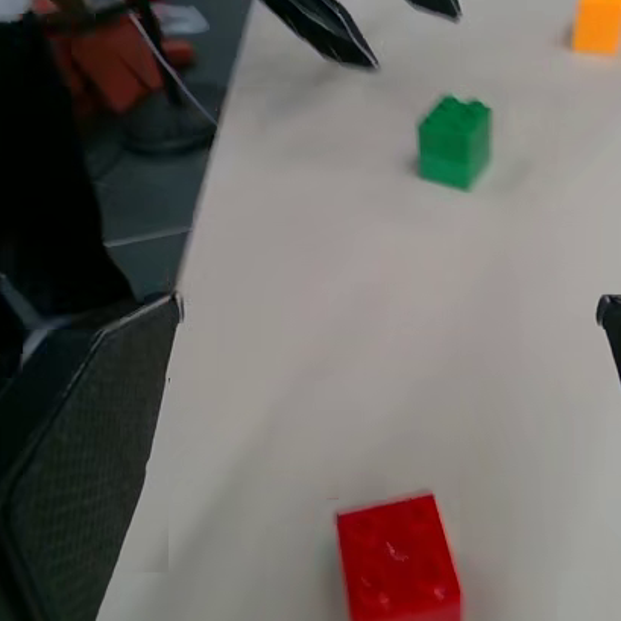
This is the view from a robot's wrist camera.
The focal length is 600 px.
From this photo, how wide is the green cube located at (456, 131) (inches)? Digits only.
1.6
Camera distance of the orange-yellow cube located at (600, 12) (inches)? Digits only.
16.0
